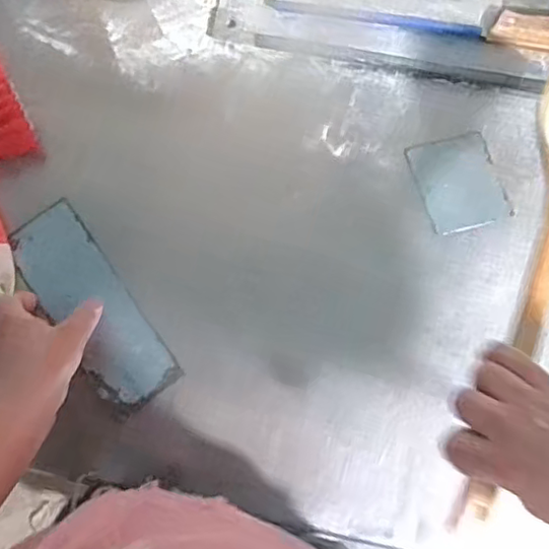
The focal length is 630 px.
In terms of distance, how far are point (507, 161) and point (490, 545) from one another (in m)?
0.996

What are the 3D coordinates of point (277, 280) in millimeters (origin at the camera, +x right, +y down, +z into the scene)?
(1, 3, 575)

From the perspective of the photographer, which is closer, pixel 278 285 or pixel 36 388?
pixel 36 388

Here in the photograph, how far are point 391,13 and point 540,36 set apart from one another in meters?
0.142

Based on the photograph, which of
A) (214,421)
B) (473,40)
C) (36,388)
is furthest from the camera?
(473,40)

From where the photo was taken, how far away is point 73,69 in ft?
1.993

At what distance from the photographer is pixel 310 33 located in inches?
24.23

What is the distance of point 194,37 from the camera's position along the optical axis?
2.032ft

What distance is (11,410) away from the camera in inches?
17.01

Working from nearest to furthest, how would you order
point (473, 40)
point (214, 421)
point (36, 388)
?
point (36, 388), point (214, 421), point (473, 40)

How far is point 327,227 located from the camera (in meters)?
0.586

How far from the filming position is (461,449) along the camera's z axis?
451mm

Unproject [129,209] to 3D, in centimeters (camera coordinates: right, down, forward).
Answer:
(-13.8, -6.2, 58.1)

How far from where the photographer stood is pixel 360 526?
55.7cm

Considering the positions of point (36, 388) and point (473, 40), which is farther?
point (473, 40)

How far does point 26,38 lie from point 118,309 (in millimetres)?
306

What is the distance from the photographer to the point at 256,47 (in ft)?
2.030

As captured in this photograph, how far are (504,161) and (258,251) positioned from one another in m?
0.249

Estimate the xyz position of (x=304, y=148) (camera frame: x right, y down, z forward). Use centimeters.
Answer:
(2.8, -12.1, 59.1)

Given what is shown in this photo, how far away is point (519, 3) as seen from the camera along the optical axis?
63.5cm

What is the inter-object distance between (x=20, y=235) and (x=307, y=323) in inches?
10.88

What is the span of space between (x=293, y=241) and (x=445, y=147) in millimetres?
174

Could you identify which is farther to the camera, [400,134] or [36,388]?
[400,134]
